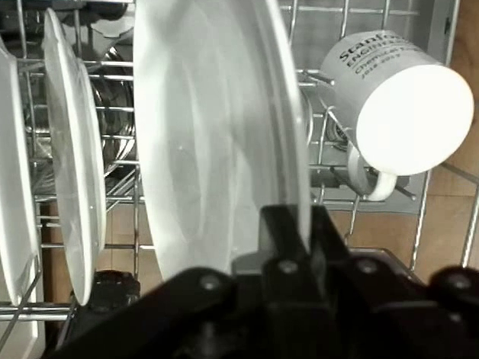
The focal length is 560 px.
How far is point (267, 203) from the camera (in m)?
0.172
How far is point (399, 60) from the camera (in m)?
0.376
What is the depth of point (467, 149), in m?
1.104
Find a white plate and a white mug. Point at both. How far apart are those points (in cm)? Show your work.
White plate: pixel (74, 125), depth ≈ 29.1 cm
White mug: pixel (396, 98), depth ≈ 36.9 cm
Difference in the image plane ≈ 19.7 cm
Depth difference = 36.9 - 29.1 = 7.8 cm
Distance = √(difference in the image plane² + depth difference²) = √(19.7² + 7.8²) = 21.2 cm
